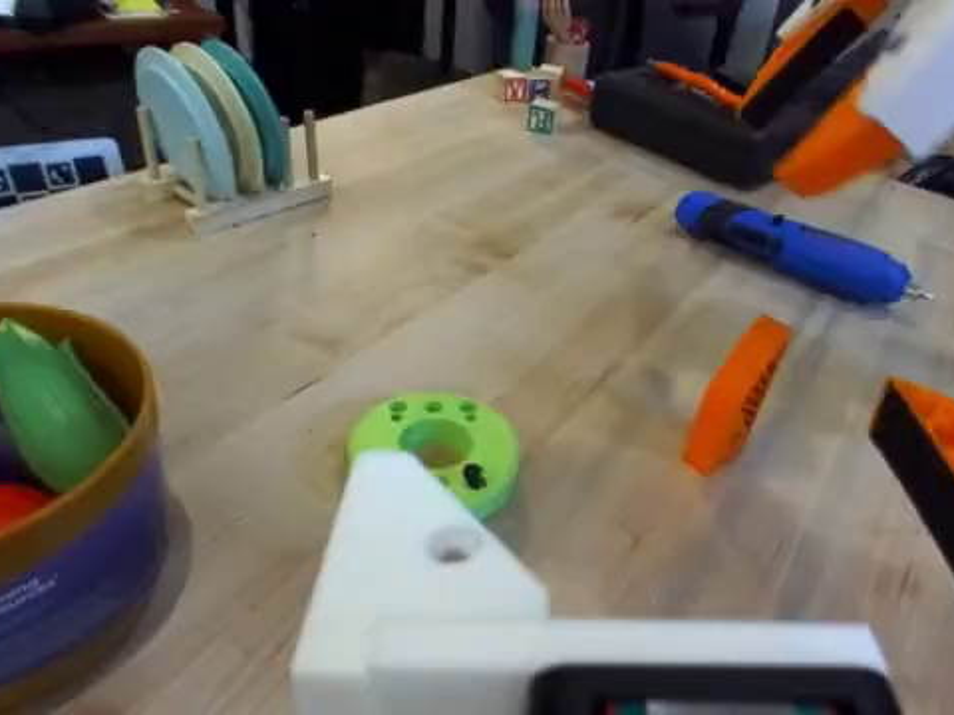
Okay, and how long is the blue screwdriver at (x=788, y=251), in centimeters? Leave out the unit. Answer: 20.9
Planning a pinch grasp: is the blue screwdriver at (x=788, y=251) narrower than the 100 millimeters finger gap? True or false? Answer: True.
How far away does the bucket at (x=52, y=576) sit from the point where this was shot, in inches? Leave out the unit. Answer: 9.0
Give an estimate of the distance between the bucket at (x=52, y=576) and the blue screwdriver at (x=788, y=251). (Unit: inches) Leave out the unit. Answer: 21.9
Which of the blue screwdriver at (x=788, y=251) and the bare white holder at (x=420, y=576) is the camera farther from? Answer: blue screwdriver
